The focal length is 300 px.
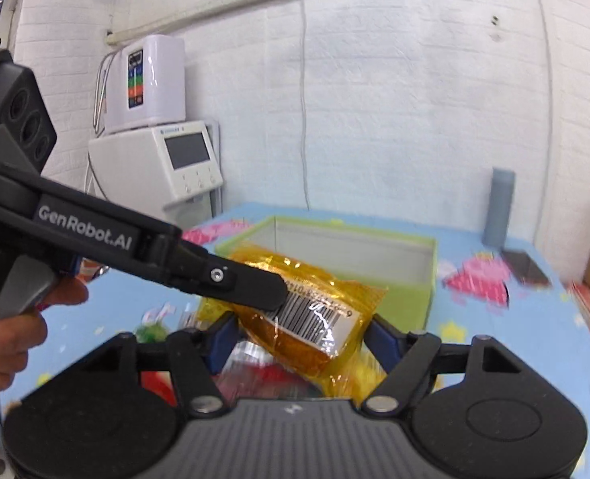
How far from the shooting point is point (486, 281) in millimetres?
460

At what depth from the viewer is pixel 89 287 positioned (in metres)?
0.462

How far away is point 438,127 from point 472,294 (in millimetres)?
438

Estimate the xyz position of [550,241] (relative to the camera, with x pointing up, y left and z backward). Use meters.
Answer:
(-0.002, -0.695, -0.596)

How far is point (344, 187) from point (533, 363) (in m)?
0.650

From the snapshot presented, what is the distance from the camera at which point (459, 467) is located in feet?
0.111

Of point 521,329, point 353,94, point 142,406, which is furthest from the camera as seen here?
point 353,94

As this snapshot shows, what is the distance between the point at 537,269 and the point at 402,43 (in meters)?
0.619

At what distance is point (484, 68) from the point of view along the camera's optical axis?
0.542 meters

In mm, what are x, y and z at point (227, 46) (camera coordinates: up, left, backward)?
(617, 216, -796)

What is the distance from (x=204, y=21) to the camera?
0.790m

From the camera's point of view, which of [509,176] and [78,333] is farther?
[509,176]

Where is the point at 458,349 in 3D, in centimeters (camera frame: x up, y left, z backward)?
(-3.4, -5.1, -7.9)

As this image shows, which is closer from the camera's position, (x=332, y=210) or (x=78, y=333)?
(x=78, y=333)

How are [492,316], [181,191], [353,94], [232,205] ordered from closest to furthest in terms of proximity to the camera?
1. [492,316]
2. [353,94]
3. [181,191]
4. [232,205]

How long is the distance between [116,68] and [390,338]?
104.7 cm

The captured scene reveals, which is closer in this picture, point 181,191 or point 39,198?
point 39,198

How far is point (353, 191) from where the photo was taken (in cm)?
80.8

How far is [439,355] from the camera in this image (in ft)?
0.258

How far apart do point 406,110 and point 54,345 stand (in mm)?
869

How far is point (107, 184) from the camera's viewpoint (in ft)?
2.873

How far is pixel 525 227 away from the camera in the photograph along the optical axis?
2.049ft

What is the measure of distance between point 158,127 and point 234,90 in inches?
10.66
